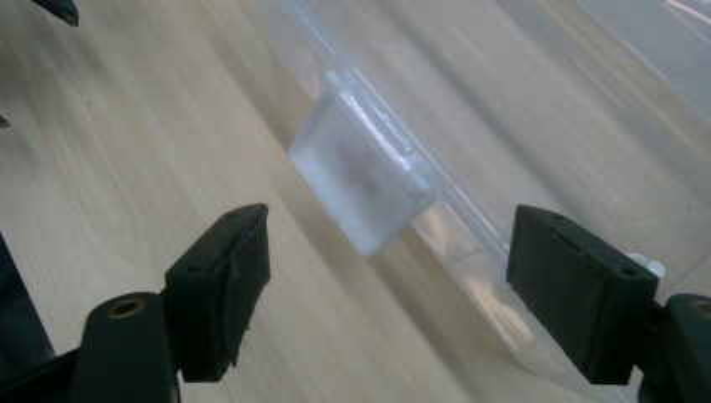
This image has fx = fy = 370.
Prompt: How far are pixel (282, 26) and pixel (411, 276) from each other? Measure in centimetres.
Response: 20.1

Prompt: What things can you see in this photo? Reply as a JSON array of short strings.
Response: ["clear plastic container", "white rounded plastic piece", "black gripper fingers", "light wood-grain surface"]

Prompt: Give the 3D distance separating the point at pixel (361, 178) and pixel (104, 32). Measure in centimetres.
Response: 24.2

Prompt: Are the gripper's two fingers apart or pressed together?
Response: The gripper's two fingers are spread wide apart.

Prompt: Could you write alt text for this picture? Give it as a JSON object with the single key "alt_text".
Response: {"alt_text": "Two black gripper fingers above a light wood-grain surface, with a white plastic piece at the edge of a clear plastic container."}

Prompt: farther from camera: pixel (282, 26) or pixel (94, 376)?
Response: pixel (282, 26)

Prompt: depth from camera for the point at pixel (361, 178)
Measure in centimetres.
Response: 16.9

